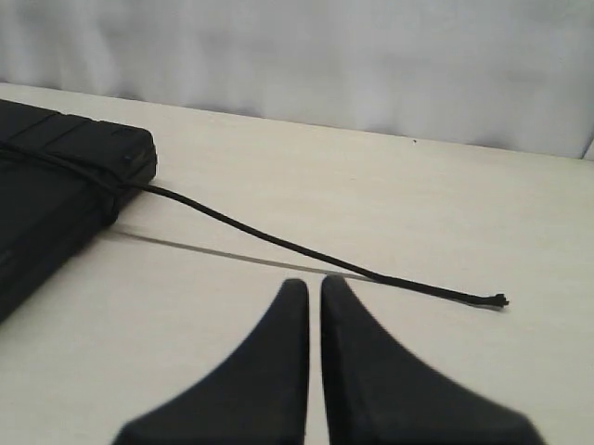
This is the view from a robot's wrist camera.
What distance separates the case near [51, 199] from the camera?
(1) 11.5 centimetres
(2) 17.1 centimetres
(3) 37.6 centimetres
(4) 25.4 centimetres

3

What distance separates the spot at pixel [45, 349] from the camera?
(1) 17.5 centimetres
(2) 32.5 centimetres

2

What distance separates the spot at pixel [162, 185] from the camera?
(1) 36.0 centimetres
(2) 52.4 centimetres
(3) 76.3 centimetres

2

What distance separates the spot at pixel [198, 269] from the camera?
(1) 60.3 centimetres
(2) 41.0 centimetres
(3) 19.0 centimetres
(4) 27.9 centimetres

2

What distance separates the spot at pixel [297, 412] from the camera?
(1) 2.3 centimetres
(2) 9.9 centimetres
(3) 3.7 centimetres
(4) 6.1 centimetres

4

